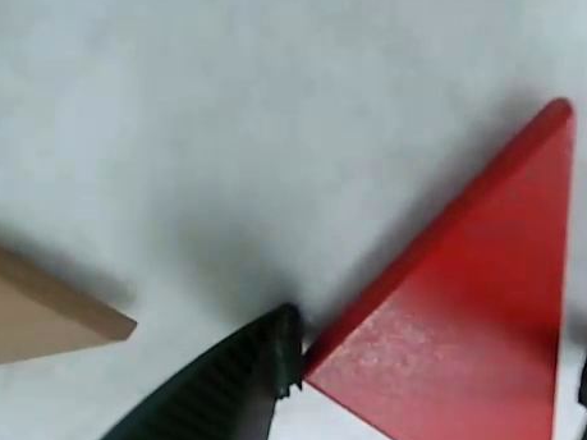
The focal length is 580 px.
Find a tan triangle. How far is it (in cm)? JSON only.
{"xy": [14, 312], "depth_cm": 12.4}
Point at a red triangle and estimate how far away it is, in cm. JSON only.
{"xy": [475, 363], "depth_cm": 12.8}
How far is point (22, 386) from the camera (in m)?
0.143
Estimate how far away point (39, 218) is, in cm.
12.3
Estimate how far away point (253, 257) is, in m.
0.125
